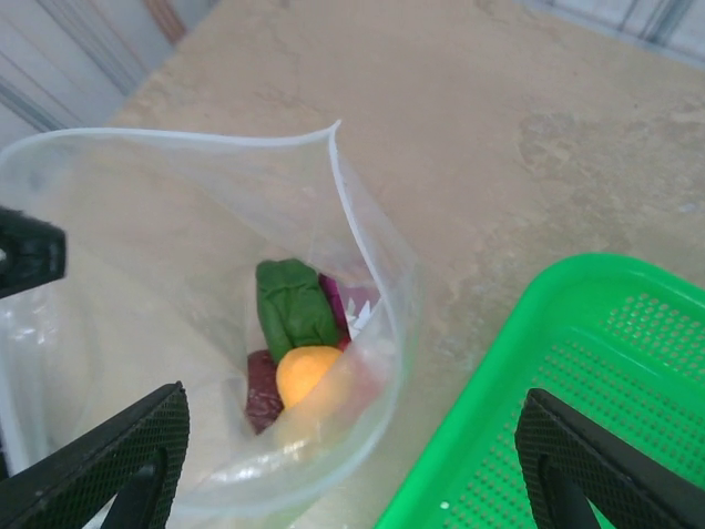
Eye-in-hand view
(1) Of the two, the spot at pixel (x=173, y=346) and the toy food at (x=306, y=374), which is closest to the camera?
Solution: the toy food at (x=306, y=374)
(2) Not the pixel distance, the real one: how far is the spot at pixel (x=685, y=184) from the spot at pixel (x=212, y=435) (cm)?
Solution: 51.8 centimeters
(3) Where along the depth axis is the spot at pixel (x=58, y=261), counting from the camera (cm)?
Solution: 13.2 centimeters
